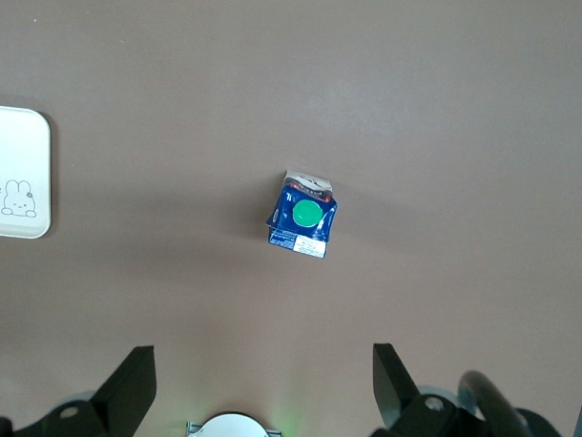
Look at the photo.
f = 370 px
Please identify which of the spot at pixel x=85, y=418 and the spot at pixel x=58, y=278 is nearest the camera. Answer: The spot at pixel x=85, y=418.
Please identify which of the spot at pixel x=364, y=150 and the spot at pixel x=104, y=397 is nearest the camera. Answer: The spot at pixel x=104, y=397.
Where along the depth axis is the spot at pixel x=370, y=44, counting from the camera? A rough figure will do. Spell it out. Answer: Twenty-three inches.
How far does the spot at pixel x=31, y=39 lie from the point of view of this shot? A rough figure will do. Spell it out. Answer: Twenty-three inches.
